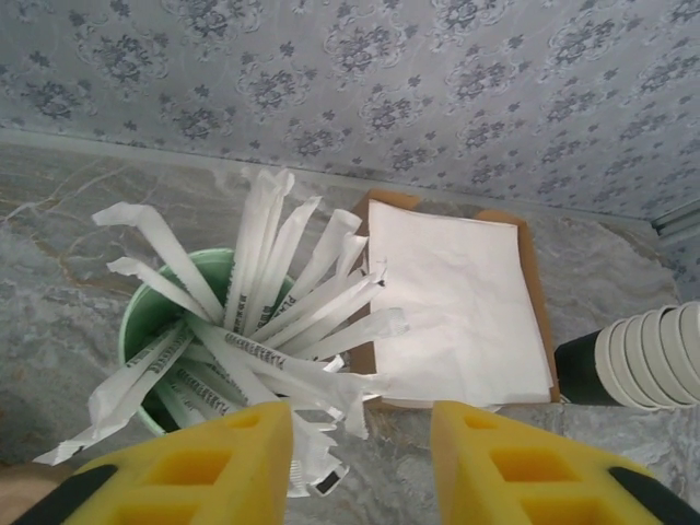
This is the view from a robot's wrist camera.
Operator: Scanning the image from right to left, is the mint cup at (149,312) passed before the brown cardboard carrier at (363,363)?
Robot: no
Operator: Would a coin placed midway between the brown cardboard carrier at (363,363) and the mint cup at (149,312) be on the left of the mint cup at (149,312) in the photo?
Robot: no
Operator: Which would a tape measure from the camera show a bigger reading for, the brown cardboard carrier at (363,363) or the mint cup at (149,312)?
Robot: the brown cardboard carrier
